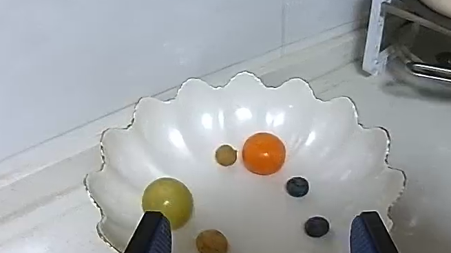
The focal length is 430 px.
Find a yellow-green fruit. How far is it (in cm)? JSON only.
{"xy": [167, 196], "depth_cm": 36.2}
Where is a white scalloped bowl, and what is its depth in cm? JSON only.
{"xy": [175, 137], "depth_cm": 45.1}
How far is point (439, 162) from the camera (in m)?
0.47
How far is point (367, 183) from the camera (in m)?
0.39
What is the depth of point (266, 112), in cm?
47.6
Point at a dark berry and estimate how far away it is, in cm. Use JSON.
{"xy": [317, 227], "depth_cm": 37.2}
